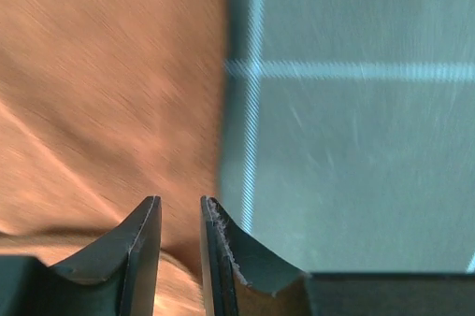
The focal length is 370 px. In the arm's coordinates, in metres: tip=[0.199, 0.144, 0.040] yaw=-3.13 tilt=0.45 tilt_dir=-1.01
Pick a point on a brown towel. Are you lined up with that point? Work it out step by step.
Brown towel: at (54, 64)
Going straight down, the gripper lands at: (195, 170)
Error right in the image ≈ -0.064 m
Error up in the image ≈ 0.048 m
Image right, in the arm's axes = (cos(yaw), sin(yaw)) = (cos(-3.13), sin(-3.13)) = (-1.000, -0.012)
Image up, in the arm's axes = (-sin(yaw), cos(yaw)) = (0.012, -1.000)
Move = error right * image right + error up * image up = -0.064 * (-1.000, -0.012) + 0.048 * (0.012, -1.000) = (0.065, -0.047) m
Goal = tip + move = (0.199, 0.144) + (0.065, -0.047) = (0.264, 0.097) m
Distance to move = sqrt(0.065^2 + (-0.047)^2) = 0.080 m
Lined up (within 0.02 m)? 0.080 >= 0.02, so no
